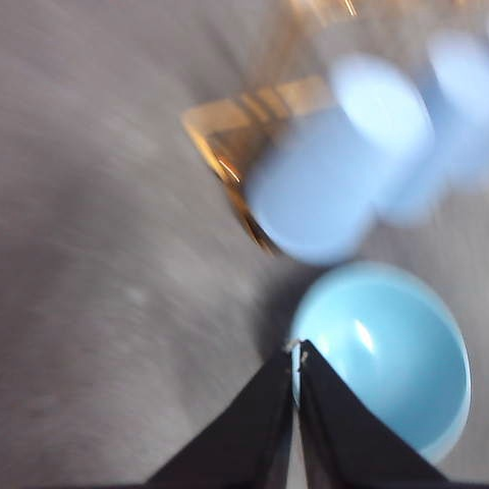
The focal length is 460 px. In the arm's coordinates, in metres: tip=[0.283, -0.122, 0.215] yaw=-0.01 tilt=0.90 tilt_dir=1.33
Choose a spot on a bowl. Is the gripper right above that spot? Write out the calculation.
Bowl: at (390, 351)
Where the gripper would land: (213, 442)
Offset right in the picture ≈ 0.121 m
Offset up in the picture ≈ 0.061 m
Picture right, in the arm's axes = (cos(yaw), sin(yaw)) = (cos(-0.01), sin(-0.01)) = (1.000, -0.010)
Picture up, in the arm's axes = (-sin(yaw), cos(yaw)) = (0.010, 1.000)
Move = offset right × picture right + offset up × picture up = 0.121 × (1.000, -0.010) + 0.061 × (0.010, 1.000) = (0.122, 0.060) m
Goal = tip + move = (0.283, -0.122) + (0.122, 0.060) = (0.405, -0.062) m
Length of the move = √(0.122² + 0.060²) = 0.136 m
Lined up (within 0.02 m)? 0.136 ≥ 0.02, so no
